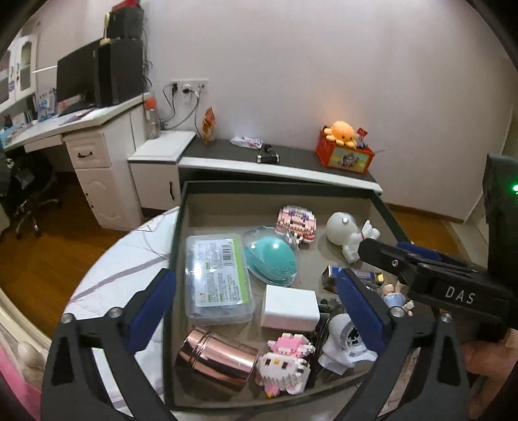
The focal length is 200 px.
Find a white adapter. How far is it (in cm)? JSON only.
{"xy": [290, 306], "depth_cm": 15.7}
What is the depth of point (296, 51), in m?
0.848
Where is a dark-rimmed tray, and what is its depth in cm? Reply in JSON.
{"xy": [181, 207], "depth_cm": 20.4}
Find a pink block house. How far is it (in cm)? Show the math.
Position in the image: (296, 223)
Opposite edges: (277, 219), (315, 229)
Size in pixels = √((315 − 277)² + (229 − 219)²) = 39 px
True size ≈ 5.1 cm
Depth = focal length × true size / size in pixels = 200 × 5.1 / 39 = 26.2 cm
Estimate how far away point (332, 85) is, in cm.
97.1
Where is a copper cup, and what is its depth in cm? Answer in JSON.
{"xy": [215, 364], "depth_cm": 10.6}
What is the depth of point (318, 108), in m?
1.083
